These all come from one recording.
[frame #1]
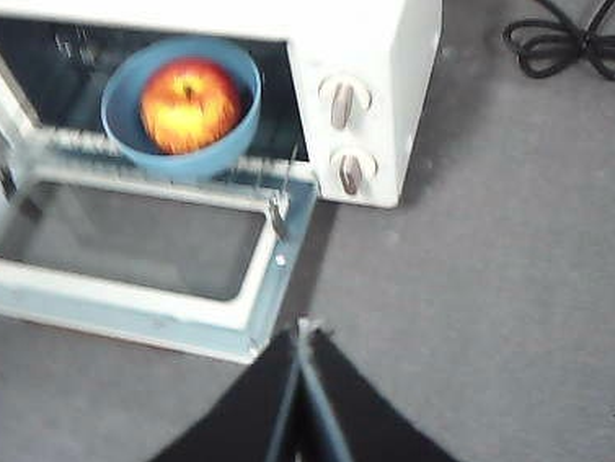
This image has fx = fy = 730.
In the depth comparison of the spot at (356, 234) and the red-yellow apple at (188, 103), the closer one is the red-yellow apple at (188, 103).
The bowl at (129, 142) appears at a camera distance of 54.1 centimeters.
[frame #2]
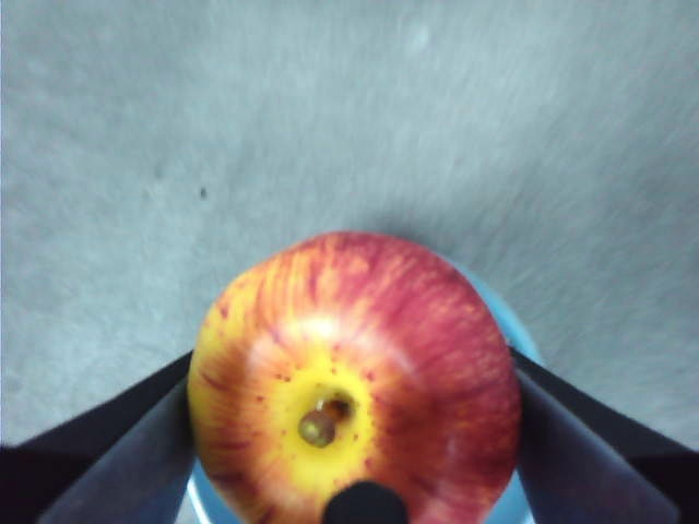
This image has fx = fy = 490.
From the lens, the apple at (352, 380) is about 8.7 centimeters away.
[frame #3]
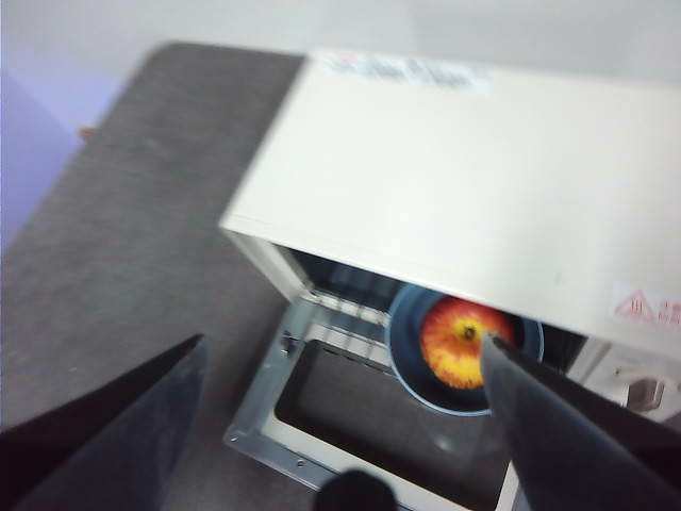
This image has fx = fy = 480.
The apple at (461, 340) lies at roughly 35.8 centimeters from the camera.
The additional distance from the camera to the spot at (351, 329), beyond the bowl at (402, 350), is 11.1 centimeters.
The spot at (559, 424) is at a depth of 7.7 centimeters.
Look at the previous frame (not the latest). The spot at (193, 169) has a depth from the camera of 23.8 centimeters.
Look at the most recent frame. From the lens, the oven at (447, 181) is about 35.0 centimeters away.
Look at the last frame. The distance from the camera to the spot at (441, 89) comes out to 38.8 centimeters.
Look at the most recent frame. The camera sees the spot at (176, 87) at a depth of 77.5 centimeters.
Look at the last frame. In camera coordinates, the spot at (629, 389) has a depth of 32.4 centimeters.
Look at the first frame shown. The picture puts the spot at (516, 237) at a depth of 60.5 centimeters.
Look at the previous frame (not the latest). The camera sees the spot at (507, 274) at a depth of 22.4 centimeters.
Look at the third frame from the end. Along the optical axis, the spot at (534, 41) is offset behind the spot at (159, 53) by 15.8 centimeters.
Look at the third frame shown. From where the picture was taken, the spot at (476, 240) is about 32.4 centimeters away.
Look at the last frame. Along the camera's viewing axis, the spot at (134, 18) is 80.7 centimeters out.
